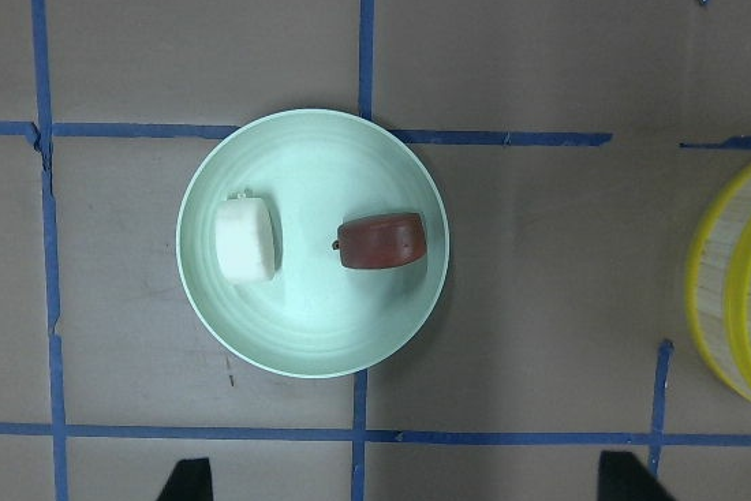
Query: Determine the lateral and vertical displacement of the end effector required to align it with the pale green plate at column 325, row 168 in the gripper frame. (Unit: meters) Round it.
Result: left: 0.03 meters; up: 0.08 meters
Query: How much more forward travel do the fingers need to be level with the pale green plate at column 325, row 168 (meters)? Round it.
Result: 0.32 meters
